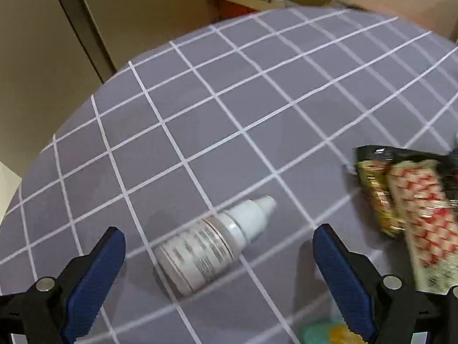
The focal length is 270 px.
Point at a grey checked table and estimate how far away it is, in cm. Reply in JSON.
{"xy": [218, 83], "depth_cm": 16.8}
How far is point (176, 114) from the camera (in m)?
0.158
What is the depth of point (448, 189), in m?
0.095
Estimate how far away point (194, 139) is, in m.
0.147
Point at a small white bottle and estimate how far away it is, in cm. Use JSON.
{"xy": [214, 245], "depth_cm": 10.5}
